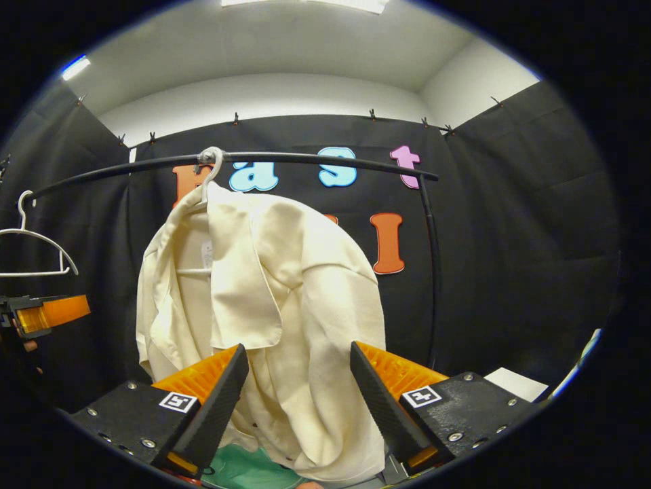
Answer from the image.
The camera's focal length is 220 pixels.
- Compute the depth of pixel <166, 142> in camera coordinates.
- 96.8 centimeters
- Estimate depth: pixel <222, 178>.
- 96.5 centimeters
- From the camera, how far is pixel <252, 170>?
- 98.8 centimeters
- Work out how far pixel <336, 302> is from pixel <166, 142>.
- 151.9 centimeters
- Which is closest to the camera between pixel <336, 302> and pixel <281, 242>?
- Pixel <336, 302>
